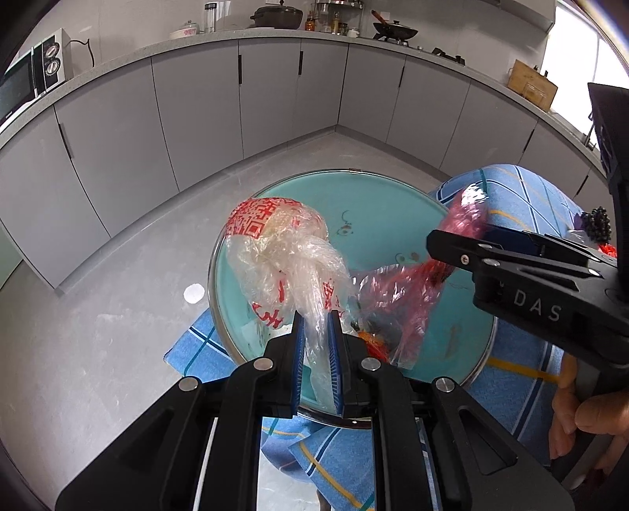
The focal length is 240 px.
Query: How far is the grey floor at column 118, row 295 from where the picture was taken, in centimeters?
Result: approximately 72.8 centimeters
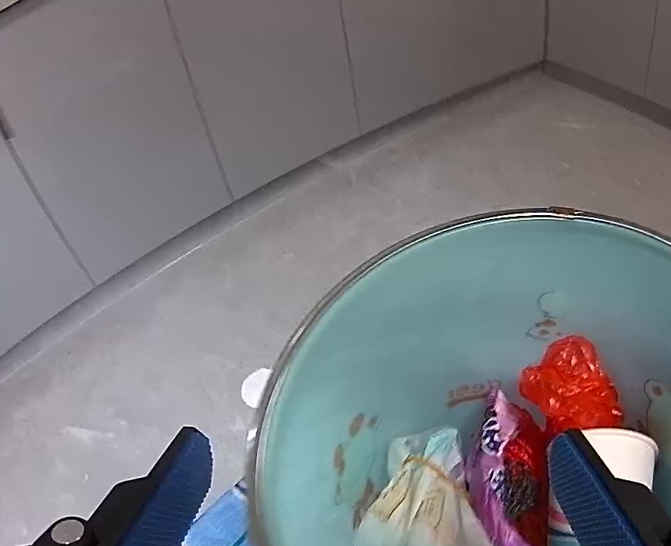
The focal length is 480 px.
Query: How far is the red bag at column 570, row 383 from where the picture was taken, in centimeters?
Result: approximately 22.7 centimeters
